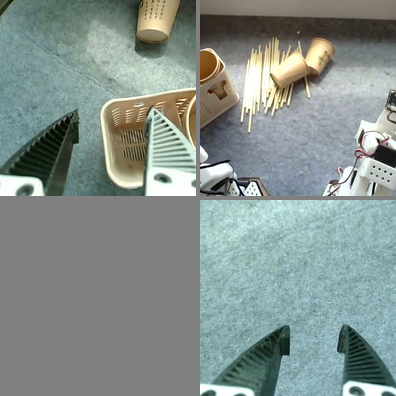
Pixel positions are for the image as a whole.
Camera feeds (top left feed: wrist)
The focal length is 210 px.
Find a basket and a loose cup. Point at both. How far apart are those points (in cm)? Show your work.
Basket: at (169, 108), depth ≈ 22.0 cm
Loose cup: at (158, 7), depth ≈ 33.3 cm
Offset in the image plane ≈ 14.8 cm
Depth offset = 33.3 − 22.0 = 11.3 cm
Distance = √(offset in the image plane² + depth offset²) = √(14.8² + 11.3²) = 18.6 cm
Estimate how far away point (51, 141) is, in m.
0.105
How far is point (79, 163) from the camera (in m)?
0.335
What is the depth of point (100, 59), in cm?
38.5
